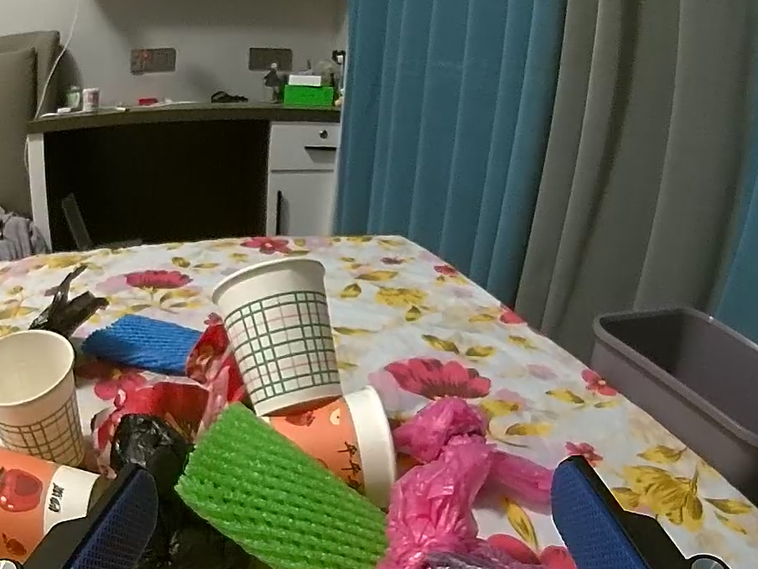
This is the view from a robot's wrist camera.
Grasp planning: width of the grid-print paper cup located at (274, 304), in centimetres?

5.6 centimetres

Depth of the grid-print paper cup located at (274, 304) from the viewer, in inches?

10.7 inches

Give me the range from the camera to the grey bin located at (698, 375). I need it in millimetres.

539 millimetres

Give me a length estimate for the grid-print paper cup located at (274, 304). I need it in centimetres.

7.9 centimetres

